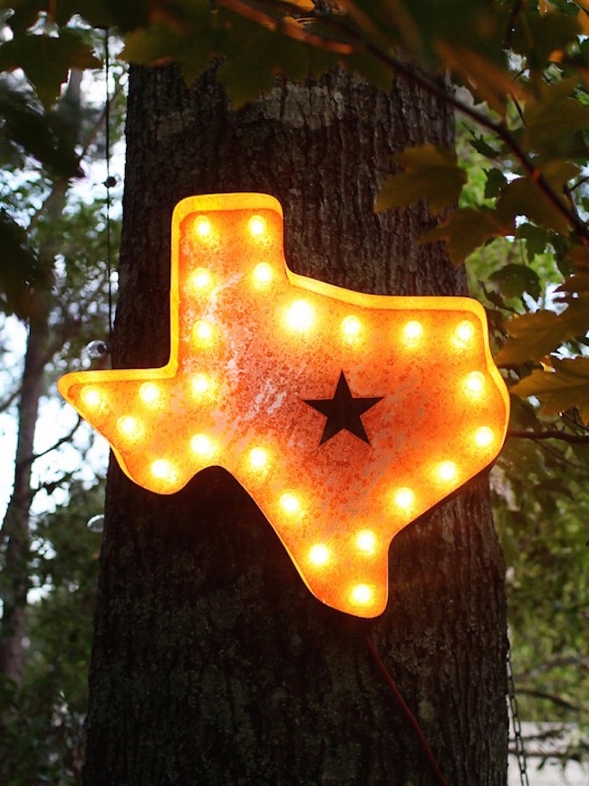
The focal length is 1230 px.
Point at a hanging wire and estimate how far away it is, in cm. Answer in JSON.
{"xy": [110, 179], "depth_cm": 177.9}
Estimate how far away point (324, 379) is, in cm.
154.0
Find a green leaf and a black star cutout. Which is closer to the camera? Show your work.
Green leaf: at (468, 231), depth ≈ 118.7 cm
Black star cutout: at (342, 412), depth ≈ 152.8 cm
Compare the depths: 118.7 < 152.8
Answer: green leaf
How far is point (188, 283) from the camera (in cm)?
157.0
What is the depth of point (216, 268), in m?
1.57
